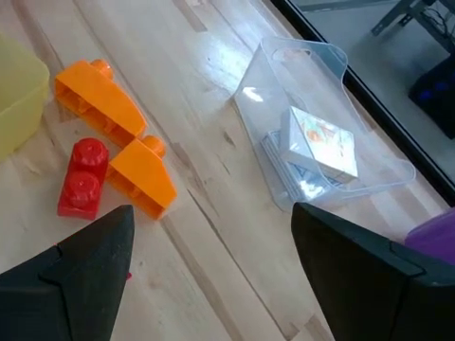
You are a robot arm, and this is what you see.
Is the red brick @ (83, 178) positioned to the left or right of the gripper in this frame? Use a full sentence.
Answer: For alignment with the red brick @ (83, 178), the direction of travel is left.
What distance along the pointing axis separates the jaws from the red brick @ (83, 178)? Roughly is fine. Use a full sentence.
Answer: The gripper's remaining advance to be level with the red brick @ (83, 178) is 0.13 m.
